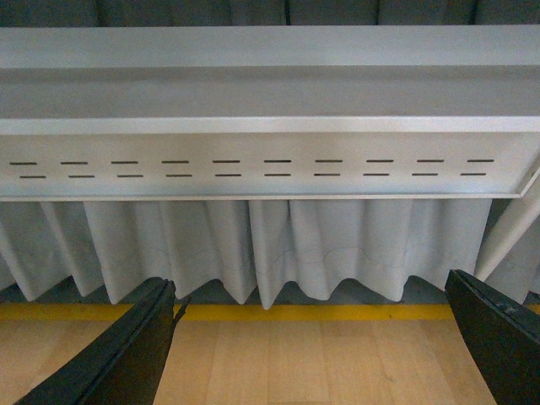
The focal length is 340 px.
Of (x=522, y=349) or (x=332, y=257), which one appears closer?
(x=522, y=349)

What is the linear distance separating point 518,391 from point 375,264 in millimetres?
671

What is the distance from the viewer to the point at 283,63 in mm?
553

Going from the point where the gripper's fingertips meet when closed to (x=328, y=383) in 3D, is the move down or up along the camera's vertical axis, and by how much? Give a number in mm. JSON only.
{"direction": "down", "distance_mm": 340}

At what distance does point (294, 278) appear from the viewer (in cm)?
77.7

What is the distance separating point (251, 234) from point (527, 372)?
0.664m

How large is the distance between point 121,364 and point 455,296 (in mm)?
88

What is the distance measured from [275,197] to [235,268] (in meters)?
0.209

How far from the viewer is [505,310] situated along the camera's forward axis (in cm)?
7.7

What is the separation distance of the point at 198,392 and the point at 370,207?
1.681ft

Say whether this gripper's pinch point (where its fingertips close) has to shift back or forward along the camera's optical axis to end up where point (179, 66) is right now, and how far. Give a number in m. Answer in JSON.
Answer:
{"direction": "forward", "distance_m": 0.455}

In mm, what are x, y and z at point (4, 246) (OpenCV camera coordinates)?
(-557, 84, 697)

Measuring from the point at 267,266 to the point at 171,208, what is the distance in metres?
0.231

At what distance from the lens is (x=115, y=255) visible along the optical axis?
0.722 meters

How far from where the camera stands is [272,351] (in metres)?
0.748

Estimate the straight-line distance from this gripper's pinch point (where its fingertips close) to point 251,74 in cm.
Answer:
47.1

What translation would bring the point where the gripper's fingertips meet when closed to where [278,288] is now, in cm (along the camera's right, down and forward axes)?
(1.1, 16.4, 65.8)

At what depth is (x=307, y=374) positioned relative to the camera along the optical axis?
2.297ft

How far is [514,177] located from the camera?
1.833ft

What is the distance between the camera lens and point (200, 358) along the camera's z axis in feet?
2.421

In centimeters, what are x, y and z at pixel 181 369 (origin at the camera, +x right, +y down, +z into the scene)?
(-19.0, 35.0, 71.4)

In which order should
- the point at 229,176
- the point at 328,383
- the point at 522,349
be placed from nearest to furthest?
the point at 522,349
the point at 229,176
the point at 328,383

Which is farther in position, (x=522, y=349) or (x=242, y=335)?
(x=242, y=335)

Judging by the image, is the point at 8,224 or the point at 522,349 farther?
the point at 8,224

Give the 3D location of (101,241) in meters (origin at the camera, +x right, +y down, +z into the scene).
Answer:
(-0.352, 0.073, 0.697)

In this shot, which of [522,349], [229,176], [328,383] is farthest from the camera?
[328,383]

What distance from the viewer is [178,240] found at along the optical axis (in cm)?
72.5
